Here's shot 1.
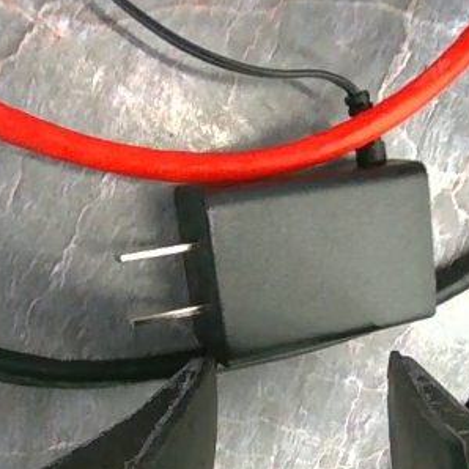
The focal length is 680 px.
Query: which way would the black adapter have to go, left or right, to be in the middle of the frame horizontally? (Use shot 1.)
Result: left
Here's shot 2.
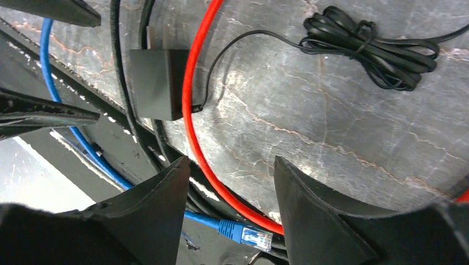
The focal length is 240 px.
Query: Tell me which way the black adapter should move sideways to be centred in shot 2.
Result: right
